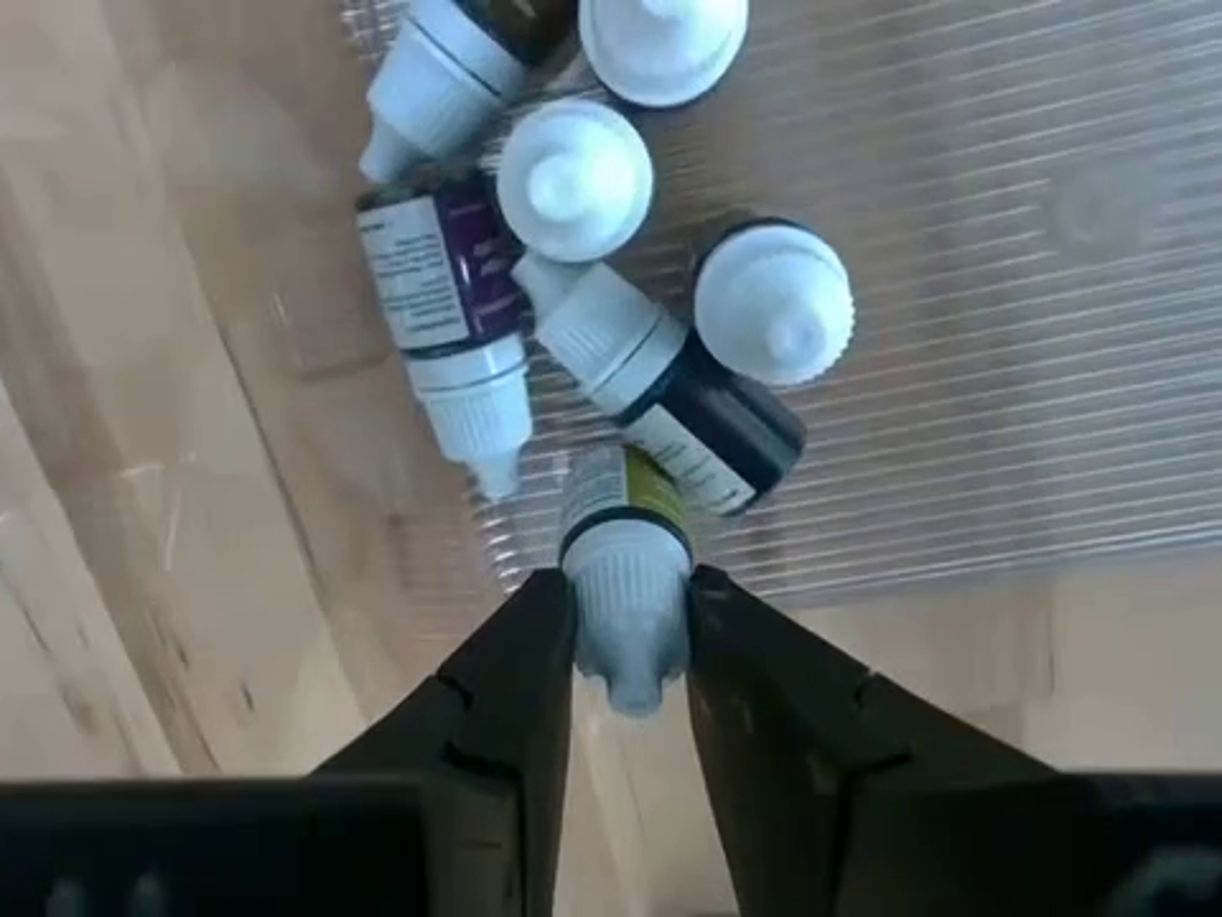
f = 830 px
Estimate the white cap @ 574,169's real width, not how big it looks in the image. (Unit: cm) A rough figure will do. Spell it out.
Two centimetres
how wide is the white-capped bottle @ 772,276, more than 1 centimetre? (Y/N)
Y
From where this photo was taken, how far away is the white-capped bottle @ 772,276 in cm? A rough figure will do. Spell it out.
Ten centimetres
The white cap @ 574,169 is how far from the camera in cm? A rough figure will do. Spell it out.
Nine centimetres
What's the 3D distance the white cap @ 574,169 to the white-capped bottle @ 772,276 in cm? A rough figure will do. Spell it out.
Three centimetres
